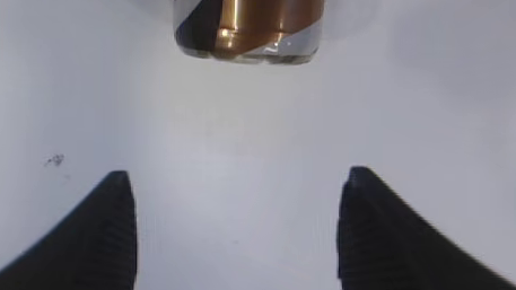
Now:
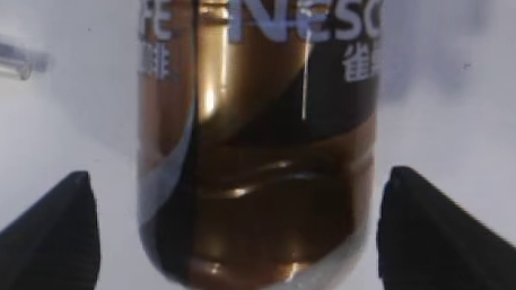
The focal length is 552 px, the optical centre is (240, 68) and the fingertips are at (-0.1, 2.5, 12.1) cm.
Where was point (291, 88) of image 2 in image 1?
out of view
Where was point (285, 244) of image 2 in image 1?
[276, 19]
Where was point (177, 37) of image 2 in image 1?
out of view
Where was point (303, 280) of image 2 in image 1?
[285, 44]
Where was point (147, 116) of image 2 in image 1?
out of view
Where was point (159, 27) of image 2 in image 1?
out of view
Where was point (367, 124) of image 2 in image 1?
out of view
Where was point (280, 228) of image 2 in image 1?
[274, 9]
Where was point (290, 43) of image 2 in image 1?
out of view
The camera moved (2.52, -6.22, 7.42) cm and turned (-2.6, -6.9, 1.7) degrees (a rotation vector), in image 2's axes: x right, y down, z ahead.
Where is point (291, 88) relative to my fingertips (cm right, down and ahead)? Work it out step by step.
In image 1: out of view, so can't triangulate
Estimated depth ≈ 10.9 cm
Right of the camera = (x - centre x) * depth / focal length = (291 - 240) * 10.9 / 552 = 1.0 cm
Down from the camera = (y - centre y) * depth / focal length = (88 - 68) * 10.9 / 552 = 0.4 cm
From the fingertips = (right, down, depth) - fingertips = (1.0, 0.4, 10.9) - (-0.1, 2.5, 12.1) = (1.1, -2.1, -1.2) cm
Would the fingertips close on that exact spot? no
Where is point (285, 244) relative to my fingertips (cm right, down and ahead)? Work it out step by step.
In image 1: (276, 19)
Lens distortion: small
Without the rotation = (276, 19) rotated by (2.6, 6.9, -1.7) degrees = (342, -9)
Shift in y = -9 - 244 = -253 px
Pixels from centre = -9 - 68 = -77 px
Depth = (focal length * move down - pixels from centre * move ahead) / shift = (552 * (-6.22) - (-77) * 7.42) / (-253) = (-3433.44 - (-571.34)) / (-253) = -2862.1 / (-253) = 11.3 cm
Right of the camera = (x - centre x) * depth / focal length = (285 - 240) * 11.3 / 552 = 0.9 cm
Down from the camera = (y - centre y) * depth / focal length = (244 - 68) * 11.3 / 552 = 3.6 cm
From the fingertips = (right, down, depth) - fingertips = (0.9, 3.6, 11.3) - (-0.1, 2.5, 12.1) = (1.0, 1.1, -0.8) cm
Would the fingertips close on that exact spot? yes
